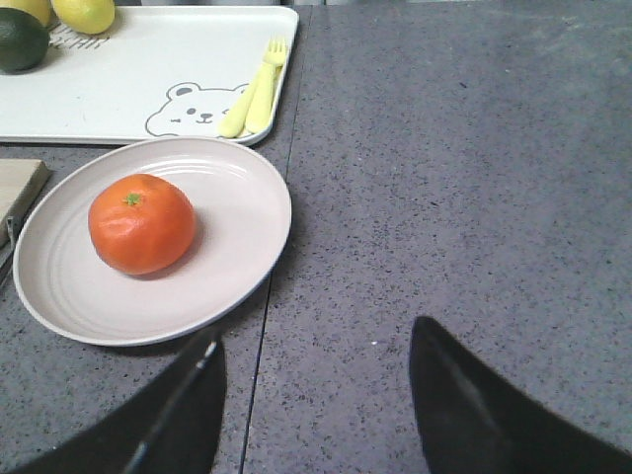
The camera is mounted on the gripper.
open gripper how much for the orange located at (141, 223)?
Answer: About 0.070 m
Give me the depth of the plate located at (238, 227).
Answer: About 0.374 m
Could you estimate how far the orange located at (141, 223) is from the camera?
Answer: About 0.328 m
